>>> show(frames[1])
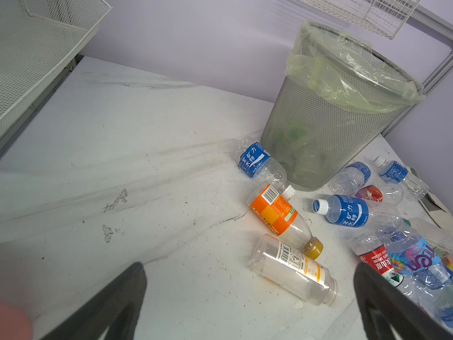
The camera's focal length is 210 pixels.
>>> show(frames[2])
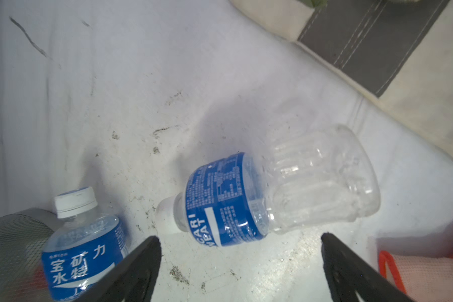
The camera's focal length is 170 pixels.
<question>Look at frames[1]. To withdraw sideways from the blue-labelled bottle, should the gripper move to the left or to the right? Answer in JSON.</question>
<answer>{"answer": "left"}</answer>
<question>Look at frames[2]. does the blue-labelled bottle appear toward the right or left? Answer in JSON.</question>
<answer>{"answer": "left"}</answer>
